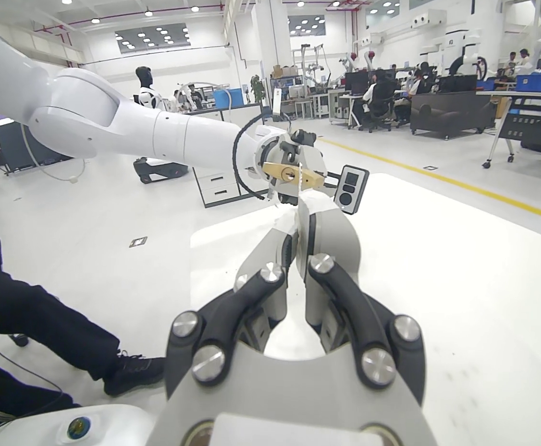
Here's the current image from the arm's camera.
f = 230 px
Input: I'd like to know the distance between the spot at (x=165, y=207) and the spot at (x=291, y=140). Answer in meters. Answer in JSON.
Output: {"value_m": 2.8}
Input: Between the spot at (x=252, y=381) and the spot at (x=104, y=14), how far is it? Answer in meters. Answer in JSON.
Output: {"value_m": 7.9}
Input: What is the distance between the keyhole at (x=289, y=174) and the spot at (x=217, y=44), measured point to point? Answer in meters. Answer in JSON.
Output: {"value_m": 7.1}
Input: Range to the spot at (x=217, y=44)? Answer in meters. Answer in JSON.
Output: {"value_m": 5.5}
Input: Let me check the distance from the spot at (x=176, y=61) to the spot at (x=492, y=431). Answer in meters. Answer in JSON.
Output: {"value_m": 7.3}
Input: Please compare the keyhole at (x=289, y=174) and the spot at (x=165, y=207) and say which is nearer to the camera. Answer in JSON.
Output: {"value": "keyhole at (x=289, y=174)"}
